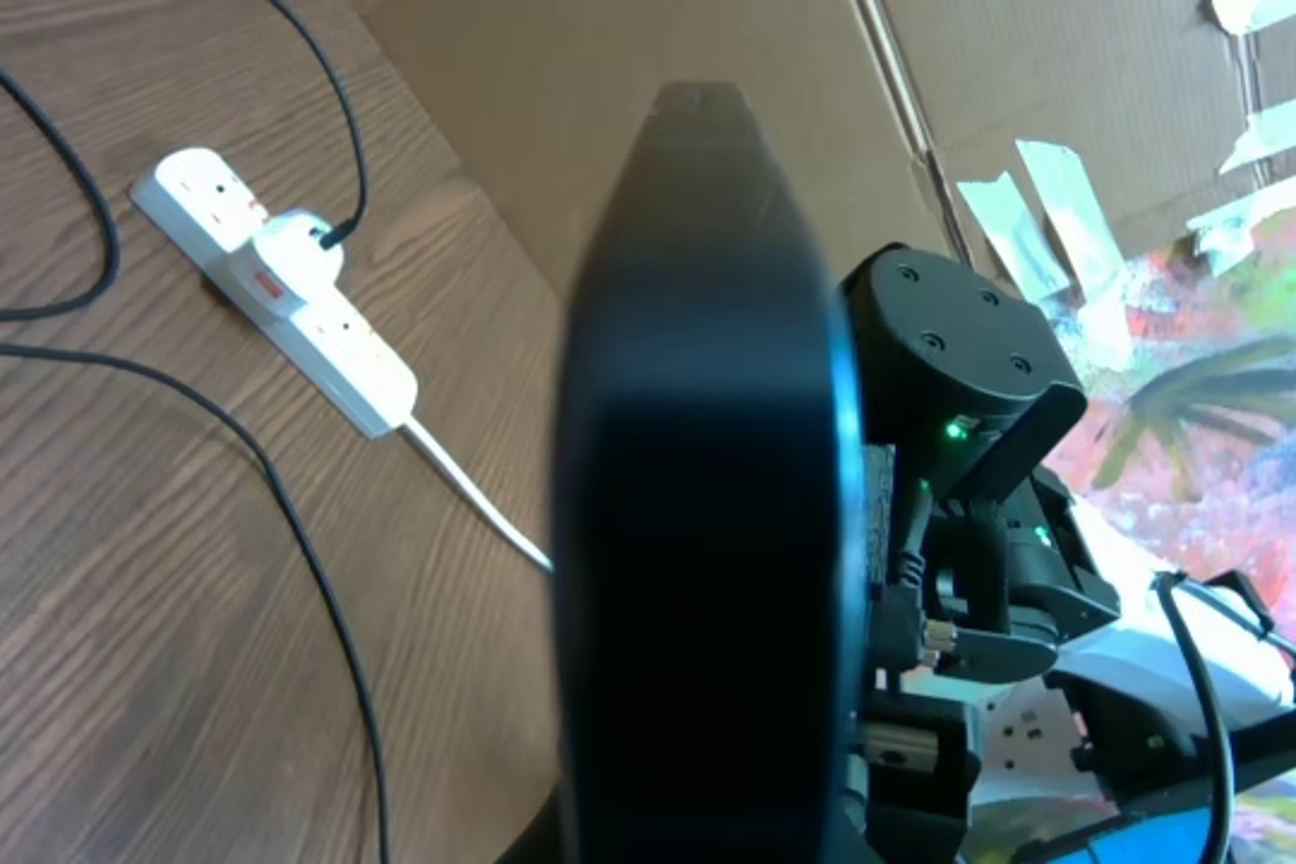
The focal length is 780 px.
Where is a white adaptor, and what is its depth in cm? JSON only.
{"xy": [258, 253], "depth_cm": 44.6}
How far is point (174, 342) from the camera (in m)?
0.43
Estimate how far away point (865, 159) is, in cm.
80.9
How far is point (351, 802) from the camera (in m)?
0.42
